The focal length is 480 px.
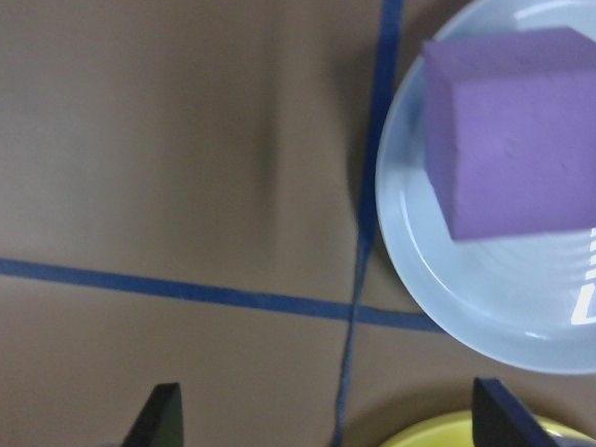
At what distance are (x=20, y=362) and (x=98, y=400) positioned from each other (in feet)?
0.177

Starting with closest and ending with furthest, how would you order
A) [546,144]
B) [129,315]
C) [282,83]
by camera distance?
[546,144], [282,83], [129,315]

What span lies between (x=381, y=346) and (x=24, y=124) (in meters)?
0.233

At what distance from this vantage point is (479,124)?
0.172 metres

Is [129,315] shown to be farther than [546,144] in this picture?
Yes

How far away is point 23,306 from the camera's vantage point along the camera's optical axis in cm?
28.4

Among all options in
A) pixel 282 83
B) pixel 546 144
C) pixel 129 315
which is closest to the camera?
pixel 546 144

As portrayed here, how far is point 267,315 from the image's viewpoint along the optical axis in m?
0.271

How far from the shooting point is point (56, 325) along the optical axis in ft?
0.935

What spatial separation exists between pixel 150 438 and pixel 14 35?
0.229 meters

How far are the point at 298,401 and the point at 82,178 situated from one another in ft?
0.582

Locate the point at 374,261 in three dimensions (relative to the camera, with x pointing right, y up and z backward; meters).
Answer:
(0.041, -0.020, -0.259)

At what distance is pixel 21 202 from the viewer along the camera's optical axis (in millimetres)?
268

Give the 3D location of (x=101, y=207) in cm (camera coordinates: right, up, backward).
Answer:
(-11.0, 0.9, -26.4)

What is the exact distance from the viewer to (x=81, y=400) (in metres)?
0.296

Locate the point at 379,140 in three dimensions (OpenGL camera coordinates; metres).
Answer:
(0.042, 0.042, -0.244)

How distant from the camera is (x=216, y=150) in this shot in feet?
0.825

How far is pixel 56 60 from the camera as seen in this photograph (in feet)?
0.810

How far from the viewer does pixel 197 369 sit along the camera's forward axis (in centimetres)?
28.4

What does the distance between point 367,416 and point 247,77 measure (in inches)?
8.01

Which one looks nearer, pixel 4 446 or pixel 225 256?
pixel 225 256

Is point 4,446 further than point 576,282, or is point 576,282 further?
point 4,446

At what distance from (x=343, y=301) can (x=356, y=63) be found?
12.6cm
